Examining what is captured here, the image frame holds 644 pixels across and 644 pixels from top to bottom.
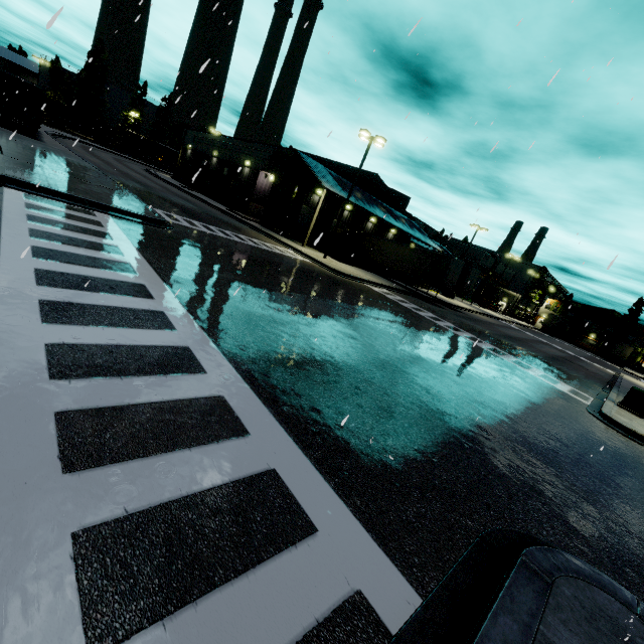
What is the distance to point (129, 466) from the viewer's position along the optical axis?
3037 millimetres

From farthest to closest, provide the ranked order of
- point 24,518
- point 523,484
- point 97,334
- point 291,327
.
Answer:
point 291,327, point 523,484, point 97,334, point 24,518

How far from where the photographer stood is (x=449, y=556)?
352 cm

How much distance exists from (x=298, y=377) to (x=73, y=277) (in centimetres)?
478

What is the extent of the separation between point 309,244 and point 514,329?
2891 cm

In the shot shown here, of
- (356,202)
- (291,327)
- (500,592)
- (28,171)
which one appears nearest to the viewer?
(500,592)

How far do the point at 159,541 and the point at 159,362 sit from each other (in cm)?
272

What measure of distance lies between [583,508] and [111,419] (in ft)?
24.7

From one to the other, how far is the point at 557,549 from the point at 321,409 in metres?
3.45

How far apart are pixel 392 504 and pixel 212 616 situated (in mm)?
2346

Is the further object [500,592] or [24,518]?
[500,592]

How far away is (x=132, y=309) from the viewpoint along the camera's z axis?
19.5 ft

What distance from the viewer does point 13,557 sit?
2115mm

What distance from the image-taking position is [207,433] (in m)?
3.82

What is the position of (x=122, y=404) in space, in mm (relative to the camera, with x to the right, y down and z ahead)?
(-2309, 948, 3723)

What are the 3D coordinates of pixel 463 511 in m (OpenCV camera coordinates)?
(1.90, 2.54, 4.32)

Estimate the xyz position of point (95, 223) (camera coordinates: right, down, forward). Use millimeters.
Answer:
(-7295, -3154, 10352)

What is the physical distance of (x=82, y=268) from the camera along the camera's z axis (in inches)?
267

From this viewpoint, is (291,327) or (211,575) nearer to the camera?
(211,575)

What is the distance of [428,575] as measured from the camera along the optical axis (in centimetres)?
321

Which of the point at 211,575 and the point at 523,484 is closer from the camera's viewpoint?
the point at 211,575

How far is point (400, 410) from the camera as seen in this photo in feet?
21.2

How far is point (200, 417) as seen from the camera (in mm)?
4027
